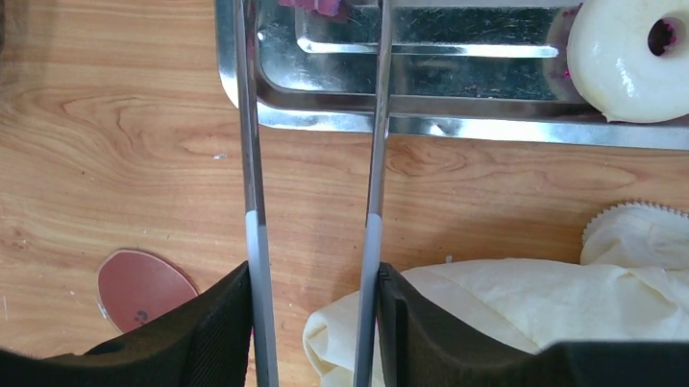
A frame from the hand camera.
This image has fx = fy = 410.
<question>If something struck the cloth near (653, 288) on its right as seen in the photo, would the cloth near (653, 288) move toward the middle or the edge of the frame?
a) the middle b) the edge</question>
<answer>a</answer>
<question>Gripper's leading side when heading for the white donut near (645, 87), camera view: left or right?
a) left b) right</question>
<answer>b</answer>
